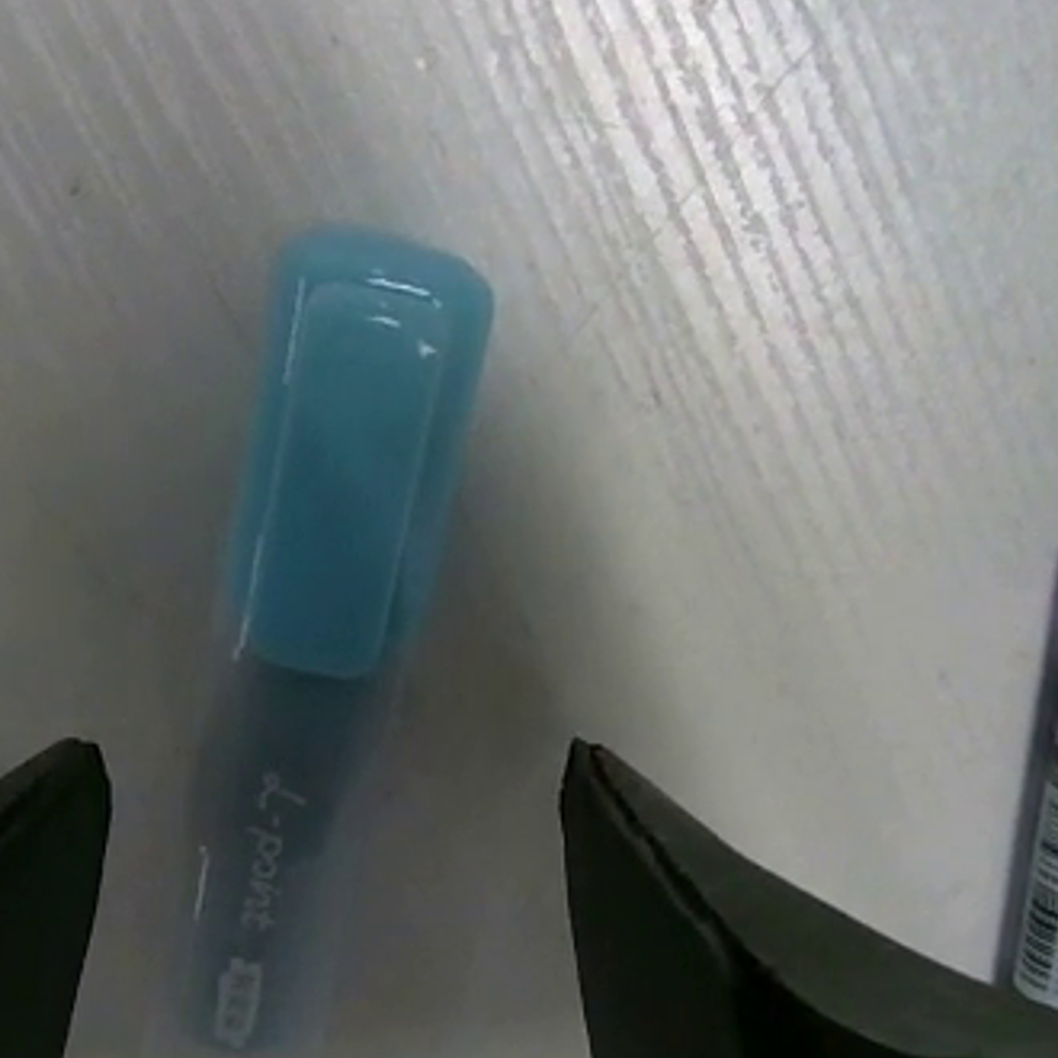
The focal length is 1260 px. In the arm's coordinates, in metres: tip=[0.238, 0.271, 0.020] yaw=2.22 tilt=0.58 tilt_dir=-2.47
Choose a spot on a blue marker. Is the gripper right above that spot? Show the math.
Blue marker: at (379, 319)
Going straight down, the gripper lands at: (332, 774)
Gap right in the picture ~ 0.005 m
Gap up in the picture ~ 0.053 m
Picture right, in the arm's axes = (cos(yaw), sin(yaw)) = (cos(2.22), sin(2.22)) = (-0.605, 0.797)
Picture up, in the arm's axes = (-sin(yaw), cos(yaw)) = (-0.797, -0.605)
Move = gap right * picture right + gap up * picture up = 0.005 * (-0.605, 0.797) + 0.053 * (-0.797, -0.605) = (-0.045, -0.028) m
Goal = tip + move = (0.238, 0.271) + (-0.045, -0.028) = (0.193, 0.243) m
Distance to move = sqrt((-0.045)**2 + (-0.028)**2) = 0.053 m
Lined up (within 0.02 m)? 0.053 >= 0.02, so no
